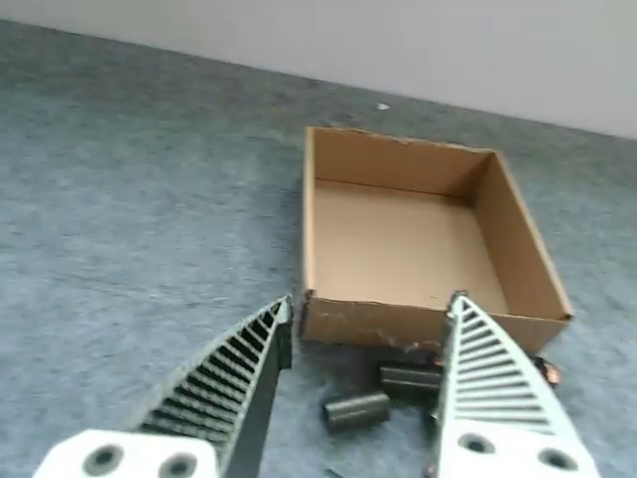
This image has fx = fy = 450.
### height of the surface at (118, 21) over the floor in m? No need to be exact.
0.02 meters

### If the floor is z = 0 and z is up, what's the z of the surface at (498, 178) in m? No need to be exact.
0.04 meters

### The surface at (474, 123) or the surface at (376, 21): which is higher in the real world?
The surface at (376, 21)

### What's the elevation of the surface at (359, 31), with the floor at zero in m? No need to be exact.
0.06 meters

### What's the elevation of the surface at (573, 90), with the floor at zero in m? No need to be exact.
0.04 meters

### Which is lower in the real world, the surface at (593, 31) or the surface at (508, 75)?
The surface at (508, 75)

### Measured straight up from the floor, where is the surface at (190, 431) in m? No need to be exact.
0.16 meters

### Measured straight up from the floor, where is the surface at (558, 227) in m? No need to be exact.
0.00 meters

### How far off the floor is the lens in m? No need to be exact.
0.25 meters

